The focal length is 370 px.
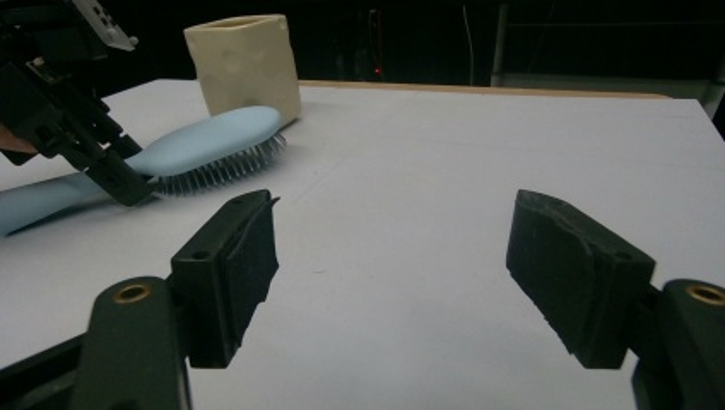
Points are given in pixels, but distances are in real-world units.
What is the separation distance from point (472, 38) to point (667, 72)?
0.73 metres

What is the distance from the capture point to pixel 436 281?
19.2 centimetres

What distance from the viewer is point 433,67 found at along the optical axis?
1810 mm

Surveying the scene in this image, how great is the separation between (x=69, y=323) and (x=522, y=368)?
0.22 meters

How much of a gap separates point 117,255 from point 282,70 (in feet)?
0.77

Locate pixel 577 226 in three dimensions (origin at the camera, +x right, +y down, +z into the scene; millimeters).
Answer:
(47, 5, 81)

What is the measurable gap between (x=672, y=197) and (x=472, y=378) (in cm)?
19.0

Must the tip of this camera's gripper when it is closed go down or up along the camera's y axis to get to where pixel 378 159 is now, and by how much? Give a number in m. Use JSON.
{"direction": "up", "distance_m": 0.045}

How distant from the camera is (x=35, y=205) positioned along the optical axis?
270 mm

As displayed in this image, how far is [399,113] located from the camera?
41.4 cm

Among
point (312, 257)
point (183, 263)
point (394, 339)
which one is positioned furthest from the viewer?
point (312, 257)

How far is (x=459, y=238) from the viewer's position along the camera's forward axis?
219 mm

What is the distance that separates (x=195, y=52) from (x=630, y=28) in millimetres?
1595

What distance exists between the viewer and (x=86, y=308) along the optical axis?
0.20m

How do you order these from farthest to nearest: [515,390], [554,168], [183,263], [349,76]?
1. [349,76]
2. [554,168]
3. [515,390]
4. [183,263]

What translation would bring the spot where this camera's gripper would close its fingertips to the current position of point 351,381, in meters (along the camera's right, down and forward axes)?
(-0.013, 0.065, 0.037)

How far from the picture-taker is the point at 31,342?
0.18 m

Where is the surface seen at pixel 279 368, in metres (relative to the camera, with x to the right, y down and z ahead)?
(-0.035, 0.069, 0.157)

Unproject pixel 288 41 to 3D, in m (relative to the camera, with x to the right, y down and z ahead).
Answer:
(-0.075, -0.167, 0.378)

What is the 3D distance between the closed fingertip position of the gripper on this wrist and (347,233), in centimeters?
12.3

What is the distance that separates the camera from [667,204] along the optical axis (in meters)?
0.23

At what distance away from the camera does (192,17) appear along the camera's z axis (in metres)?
1.44

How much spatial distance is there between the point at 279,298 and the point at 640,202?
0.23 m

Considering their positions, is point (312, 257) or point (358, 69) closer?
point (312, 257)

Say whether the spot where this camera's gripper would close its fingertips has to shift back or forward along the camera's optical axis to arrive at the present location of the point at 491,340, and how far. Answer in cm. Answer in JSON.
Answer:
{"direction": "forward", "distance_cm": 4.6}

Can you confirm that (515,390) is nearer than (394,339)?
Yes

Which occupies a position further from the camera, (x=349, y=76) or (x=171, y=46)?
(x=349, y=76)
